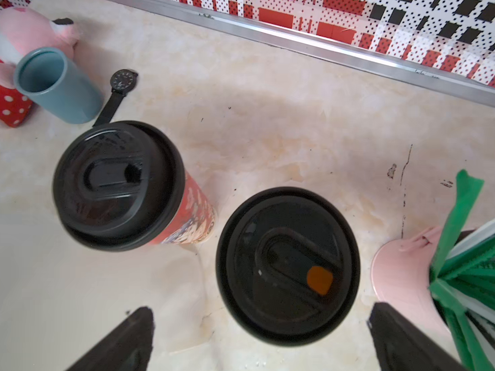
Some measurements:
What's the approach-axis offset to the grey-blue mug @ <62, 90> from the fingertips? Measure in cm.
Around 27.8 cm.
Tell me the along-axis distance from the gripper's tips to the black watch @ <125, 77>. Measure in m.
Around 0.366 m.
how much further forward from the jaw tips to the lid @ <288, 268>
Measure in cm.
Around 3.7 cm.
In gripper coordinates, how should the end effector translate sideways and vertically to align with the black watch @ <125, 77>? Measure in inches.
Left 9.3 in, up 3.4 in.
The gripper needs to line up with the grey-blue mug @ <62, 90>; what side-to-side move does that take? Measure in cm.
Left 28.0 cm.
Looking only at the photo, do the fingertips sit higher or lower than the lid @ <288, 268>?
Lower.
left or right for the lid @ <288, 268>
Right.
